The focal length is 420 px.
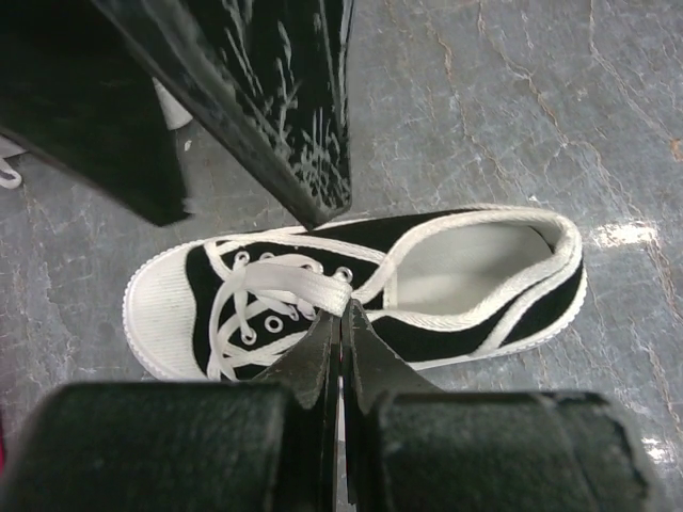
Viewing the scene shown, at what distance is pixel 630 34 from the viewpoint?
267 millimetres

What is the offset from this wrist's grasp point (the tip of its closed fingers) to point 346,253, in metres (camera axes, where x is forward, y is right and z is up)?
(0.043, 0.001, 0.020)

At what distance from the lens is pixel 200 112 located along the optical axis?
0.06 m

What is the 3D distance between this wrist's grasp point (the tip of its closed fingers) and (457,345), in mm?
61

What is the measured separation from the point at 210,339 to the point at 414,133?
178 mm

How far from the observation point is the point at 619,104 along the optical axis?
257 mm

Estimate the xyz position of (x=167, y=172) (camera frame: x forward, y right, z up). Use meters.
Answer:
(0.109, -0.047, 0.022)

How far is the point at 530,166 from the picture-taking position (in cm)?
25.7

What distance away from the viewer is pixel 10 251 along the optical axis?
0.30 meters

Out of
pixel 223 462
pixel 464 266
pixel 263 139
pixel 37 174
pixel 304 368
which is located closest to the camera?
pixel 223 462

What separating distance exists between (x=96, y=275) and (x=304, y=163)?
0.27 m

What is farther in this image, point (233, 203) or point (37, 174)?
point (37, 174)

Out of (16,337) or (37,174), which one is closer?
(16,337)

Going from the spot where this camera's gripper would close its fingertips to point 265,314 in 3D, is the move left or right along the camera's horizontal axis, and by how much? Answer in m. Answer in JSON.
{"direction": "left", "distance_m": 0.040}

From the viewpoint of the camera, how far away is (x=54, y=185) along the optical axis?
30.6 cm

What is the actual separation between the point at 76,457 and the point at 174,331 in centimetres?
20.6

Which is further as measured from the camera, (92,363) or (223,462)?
(92,363)

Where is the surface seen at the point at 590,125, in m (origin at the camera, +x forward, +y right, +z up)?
(0.257, 0.151, 0.082)

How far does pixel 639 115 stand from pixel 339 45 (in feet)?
0.84

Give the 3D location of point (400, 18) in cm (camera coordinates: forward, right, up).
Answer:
(29.5, 3.8, 17.0)

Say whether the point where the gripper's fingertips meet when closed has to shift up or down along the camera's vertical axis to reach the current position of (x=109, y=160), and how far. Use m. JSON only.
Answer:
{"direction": "up", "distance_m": 0.041}

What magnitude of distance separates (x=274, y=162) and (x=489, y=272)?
0.17 meters

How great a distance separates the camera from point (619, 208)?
24.3 cm

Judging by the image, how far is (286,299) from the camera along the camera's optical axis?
0.20 m

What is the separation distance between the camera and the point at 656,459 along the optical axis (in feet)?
0.70

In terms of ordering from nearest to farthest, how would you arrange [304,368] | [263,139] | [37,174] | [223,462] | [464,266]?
1. [223,462]
2. [263,139]
3. [304,368]
4. [464,266]
5. [37,174]

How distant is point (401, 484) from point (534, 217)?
0.15 meters
